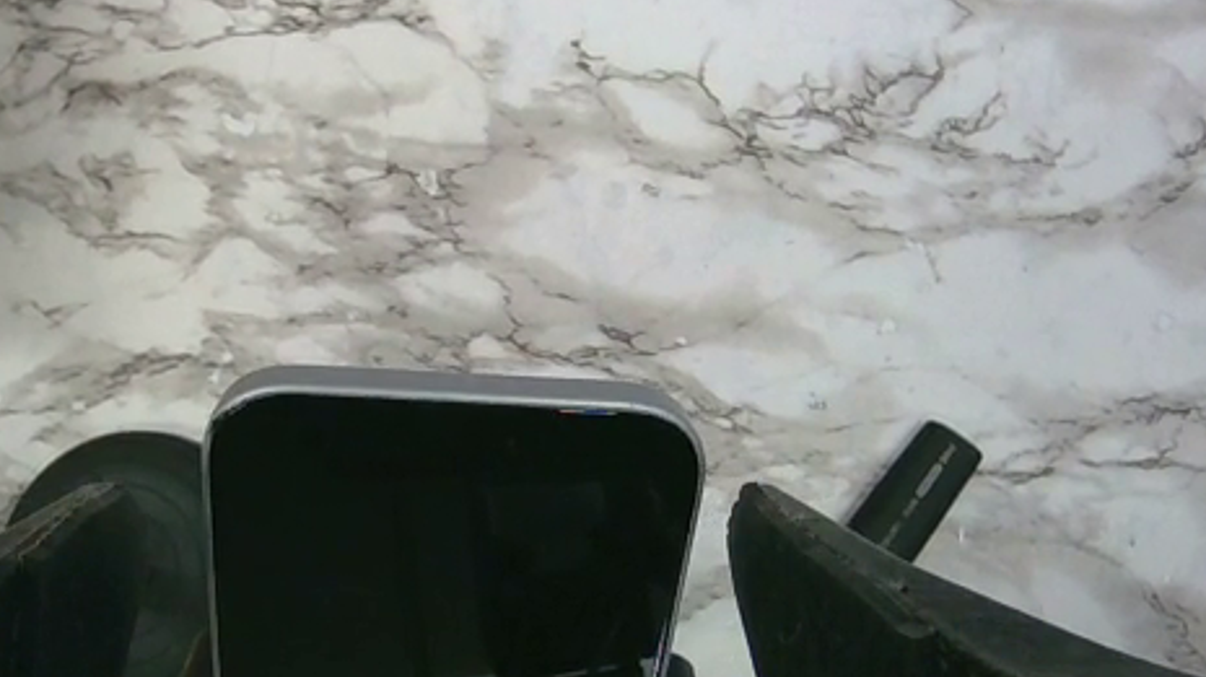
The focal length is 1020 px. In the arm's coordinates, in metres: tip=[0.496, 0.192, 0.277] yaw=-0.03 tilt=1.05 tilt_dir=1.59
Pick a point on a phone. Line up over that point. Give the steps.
Phone: at (447, 551)
Spot straight below the gripper: (429, 509)
Error right in the picture ~ 0.003 m
Error up in the picture ~ -0.006 m
Picture right, in the arm's axes = (cos(yaw), sin(yaw)) = (cos(-0.03), sin(-0.03)) = (1.000, -0.030)
Picture up, in the arm's axes = (-sin(yaw), cos(yaw)) = (0.030, 1.000)
Move = error right * picture right + error up * picture up = 0.003 * (1.000, -0.030) + (-0.006) * (0.030, 1.000) = (0.003, -0.006) m
New position = tip + move = (0.496, 0.192) + (0.003, -0.006) = (0.499, 0.186) m
Length of the move = sqrt(0.003**2 + (-0.006)**2) = 0.007 m
Lined up to begin with (within 0.02 m)? 0.007 < 0.02, so yes
